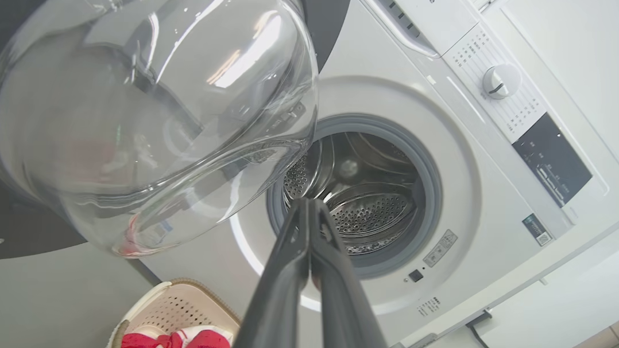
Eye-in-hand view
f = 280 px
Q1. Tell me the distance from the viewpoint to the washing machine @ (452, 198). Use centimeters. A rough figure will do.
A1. 51 centimetres

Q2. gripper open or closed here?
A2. Closed, or very nearly

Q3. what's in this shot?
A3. A tilted wrist-camera view of a white front-loading washing machine with its glass door open and an empty metal drum, plus a light-coloured basket holding red and white fabric at the bottom.

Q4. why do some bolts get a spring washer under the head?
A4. It's meant to keep tension on the bolt so it's less likely to work loose.

